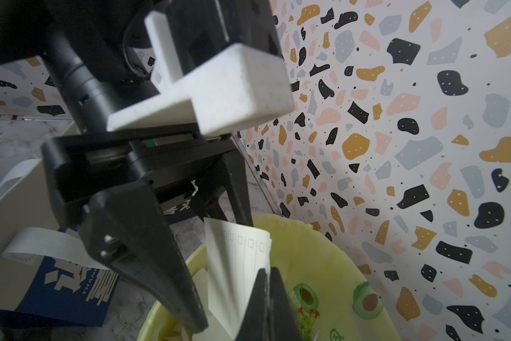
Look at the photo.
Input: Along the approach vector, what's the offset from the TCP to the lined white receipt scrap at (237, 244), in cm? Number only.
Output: 2
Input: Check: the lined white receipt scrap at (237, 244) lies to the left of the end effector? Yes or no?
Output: yes
